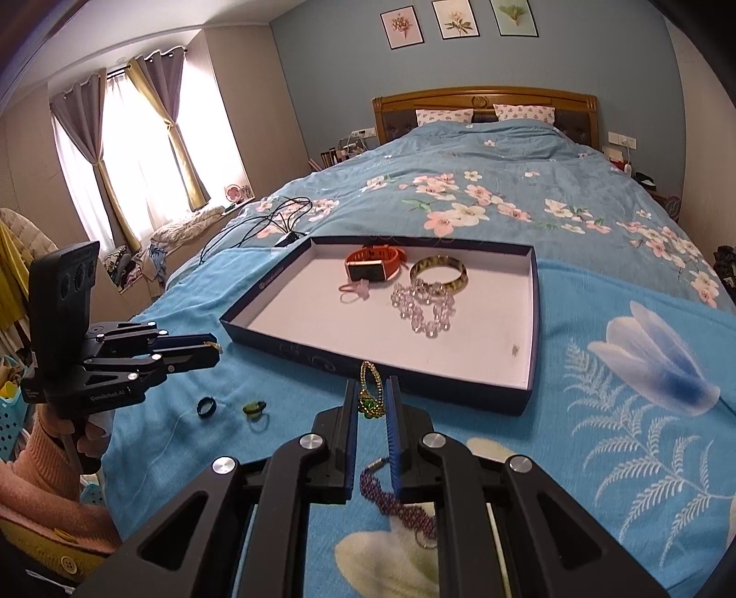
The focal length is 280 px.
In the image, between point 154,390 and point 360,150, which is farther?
point 360,150

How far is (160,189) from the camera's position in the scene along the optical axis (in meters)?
1.777

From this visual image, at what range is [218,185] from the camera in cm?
218.0

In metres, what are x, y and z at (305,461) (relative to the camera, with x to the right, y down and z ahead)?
(-0.018, 0.040, 0.071)

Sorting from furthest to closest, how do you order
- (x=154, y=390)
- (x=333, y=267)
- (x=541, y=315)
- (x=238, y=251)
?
(x=238, y=251) > (x=333, y=267) > (x=154, y=390) > (x=541, y=315)

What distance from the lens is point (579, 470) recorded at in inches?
4.75

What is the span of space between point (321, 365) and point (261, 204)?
112.5 centimetres

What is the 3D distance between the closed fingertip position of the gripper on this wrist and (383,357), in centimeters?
10.4

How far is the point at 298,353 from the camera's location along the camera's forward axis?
232mm

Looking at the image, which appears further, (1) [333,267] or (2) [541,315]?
(1) [333,267]

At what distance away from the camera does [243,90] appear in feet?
5.734

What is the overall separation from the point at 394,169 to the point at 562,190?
598 mm

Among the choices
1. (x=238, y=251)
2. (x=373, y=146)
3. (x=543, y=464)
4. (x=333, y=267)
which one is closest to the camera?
(x=543, y=464)

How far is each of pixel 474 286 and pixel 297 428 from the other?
0.214 m

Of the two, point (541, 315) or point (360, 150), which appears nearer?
point (541, 315)

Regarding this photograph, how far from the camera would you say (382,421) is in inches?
7.39

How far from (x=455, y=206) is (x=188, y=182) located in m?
2.471

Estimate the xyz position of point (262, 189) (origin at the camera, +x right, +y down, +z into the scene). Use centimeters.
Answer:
(-100.5, -120.8, 231.6)

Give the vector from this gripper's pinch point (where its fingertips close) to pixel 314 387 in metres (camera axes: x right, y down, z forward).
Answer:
(-0.046, 0.020, 0.095)

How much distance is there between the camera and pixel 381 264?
11.78 inches

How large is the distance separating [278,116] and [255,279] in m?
2.730

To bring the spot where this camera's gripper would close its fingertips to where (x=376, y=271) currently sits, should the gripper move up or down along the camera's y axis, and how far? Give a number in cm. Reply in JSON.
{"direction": "up", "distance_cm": 8.8}

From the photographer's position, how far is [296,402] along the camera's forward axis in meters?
0.215

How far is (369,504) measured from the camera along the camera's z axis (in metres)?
0.144

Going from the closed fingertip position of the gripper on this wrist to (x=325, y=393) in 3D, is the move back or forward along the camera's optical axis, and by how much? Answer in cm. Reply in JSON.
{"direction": "forward", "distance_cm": 8.8}

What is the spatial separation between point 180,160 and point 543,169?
267.7 cm

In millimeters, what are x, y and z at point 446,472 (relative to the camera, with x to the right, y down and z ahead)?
(20, 40, 65)
